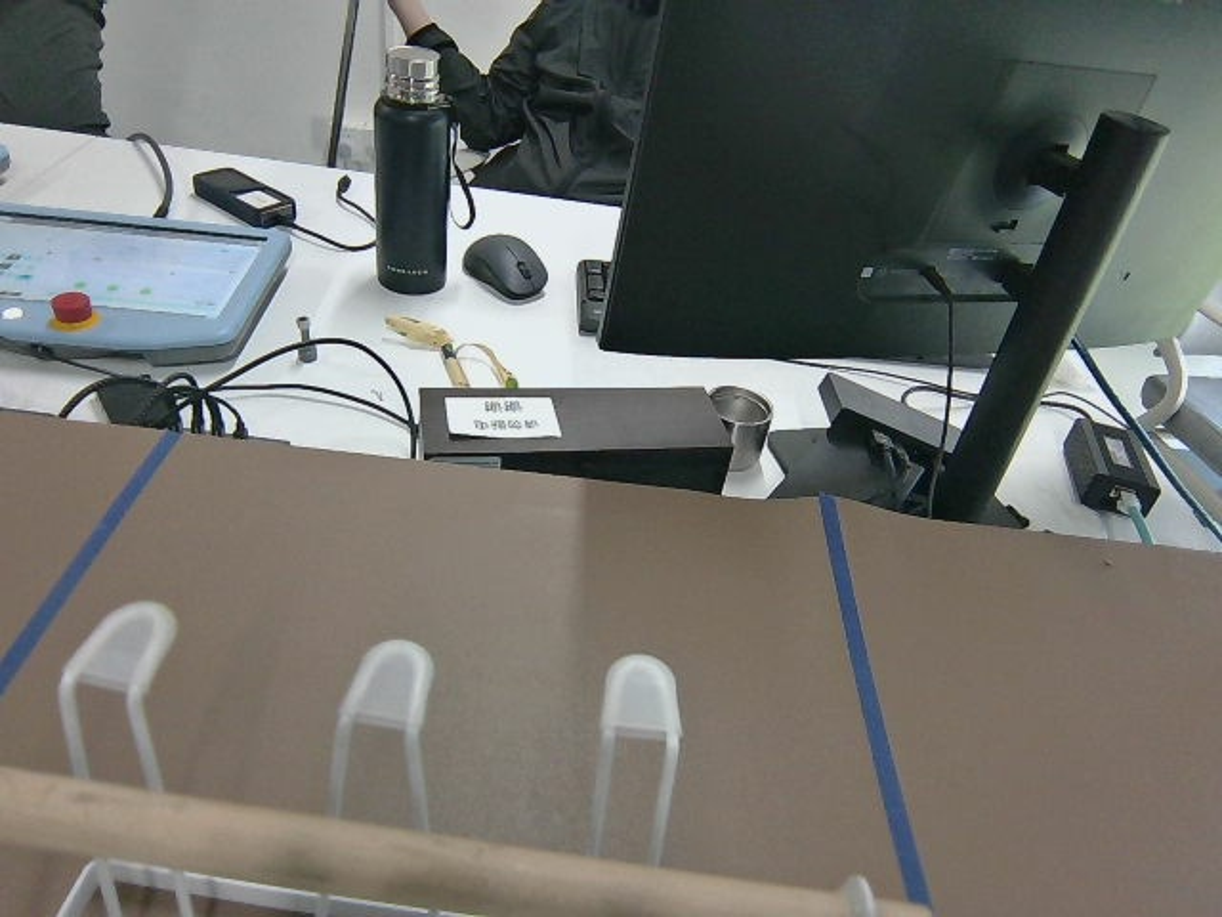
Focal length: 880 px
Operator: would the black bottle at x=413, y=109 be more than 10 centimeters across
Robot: no
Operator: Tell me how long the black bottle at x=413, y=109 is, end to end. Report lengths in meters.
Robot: 0.23
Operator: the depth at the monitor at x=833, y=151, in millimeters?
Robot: 534
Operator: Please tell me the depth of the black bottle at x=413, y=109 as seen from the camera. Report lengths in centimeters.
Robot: 80
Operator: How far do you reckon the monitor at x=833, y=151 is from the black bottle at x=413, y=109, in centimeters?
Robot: 43
